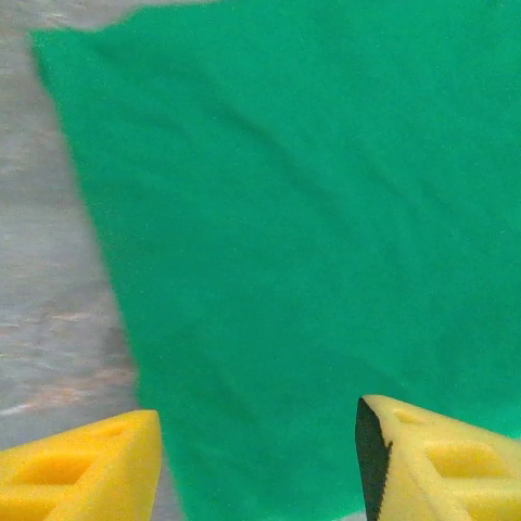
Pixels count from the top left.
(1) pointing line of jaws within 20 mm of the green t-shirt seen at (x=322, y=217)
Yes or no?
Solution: no
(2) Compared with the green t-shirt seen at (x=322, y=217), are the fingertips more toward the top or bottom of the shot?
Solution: bottom
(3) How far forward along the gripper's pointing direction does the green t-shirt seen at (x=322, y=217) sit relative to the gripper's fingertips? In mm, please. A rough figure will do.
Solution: 125
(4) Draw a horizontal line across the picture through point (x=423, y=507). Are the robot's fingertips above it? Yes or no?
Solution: yes
